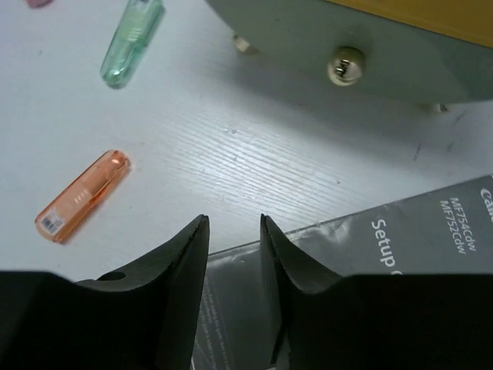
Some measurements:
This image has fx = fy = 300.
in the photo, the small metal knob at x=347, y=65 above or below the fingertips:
Above
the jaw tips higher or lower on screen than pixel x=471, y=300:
Higher
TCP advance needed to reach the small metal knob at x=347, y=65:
8.4 cm
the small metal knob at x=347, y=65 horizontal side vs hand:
Right
